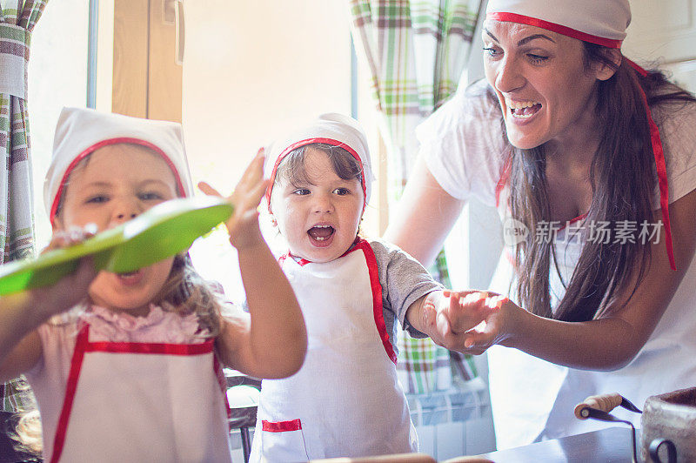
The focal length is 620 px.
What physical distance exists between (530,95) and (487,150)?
0.25m

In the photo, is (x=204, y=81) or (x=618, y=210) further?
(x=204, y=81)

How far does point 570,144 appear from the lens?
3.88 ft

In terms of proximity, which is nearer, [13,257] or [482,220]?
[13,257]

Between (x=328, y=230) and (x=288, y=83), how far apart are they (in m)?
1.36

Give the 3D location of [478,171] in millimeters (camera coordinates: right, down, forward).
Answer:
(269, -124, 1271)

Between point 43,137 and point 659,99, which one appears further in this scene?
point 43,137

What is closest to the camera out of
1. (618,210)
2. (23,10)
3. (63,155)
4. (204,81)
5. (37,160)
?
(63,155)

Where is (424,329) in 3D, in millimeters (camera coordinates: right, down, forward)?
(106, 135, 852)

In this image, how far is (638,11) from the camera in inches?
80.5

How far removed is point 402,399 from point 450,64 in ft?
4.52

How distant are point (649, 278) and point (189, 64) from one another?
1.42 meters

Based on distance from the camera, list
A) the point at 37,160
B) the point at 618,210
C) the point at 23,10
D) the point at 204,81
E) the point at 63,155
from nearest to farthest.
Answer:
the point at 63,155
the point at 618,210
the point at 23,10
the point at 37,160
the point at 204,81

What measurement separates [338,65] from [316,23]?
169 mm

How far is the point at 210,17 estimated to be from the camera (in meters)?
1.94

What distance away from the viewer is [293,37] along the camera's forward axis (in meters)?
2.17

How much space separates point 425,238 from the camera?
1.24 metres

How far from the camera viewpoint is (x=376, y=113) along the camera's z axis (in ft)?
6.46

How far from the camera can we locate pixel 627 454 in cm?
81

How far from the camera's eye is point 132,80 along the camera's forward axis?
129 cm

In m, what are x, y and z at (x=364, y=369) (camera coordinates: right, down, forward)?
(0.02, 0.19, 0.87)

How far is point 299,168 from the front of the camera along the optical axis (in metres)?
0.89

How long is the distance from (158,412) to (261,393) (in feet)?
1.18
